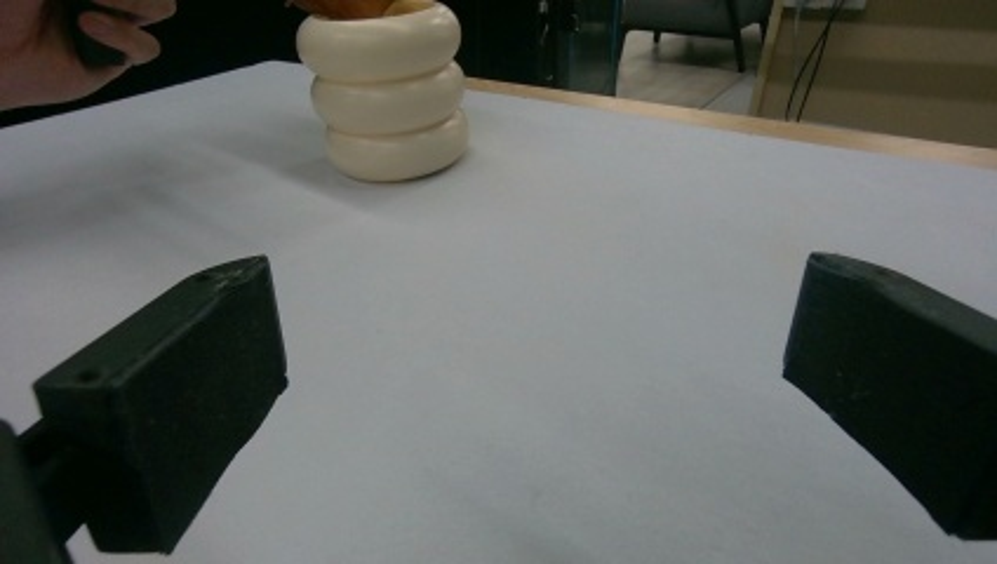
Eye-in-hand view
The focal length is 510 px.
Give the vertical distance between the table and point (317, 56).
It's 3.3 inches up.
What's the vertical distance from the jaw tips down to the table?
I'd estimate 2.9 inches.
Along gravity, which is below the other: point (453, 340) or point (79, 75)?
It's point (453, 340).
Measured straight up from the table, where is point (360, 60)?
Its height is 3.2 inches.
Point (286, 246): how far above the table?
Its height is 0.0 inches.
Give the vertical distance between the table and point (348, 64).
It's 3.1 inches up.
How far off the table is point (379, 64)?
Its height is 3.1 inches.
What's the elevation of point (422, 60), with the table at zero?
Its height is 3.0 inches.
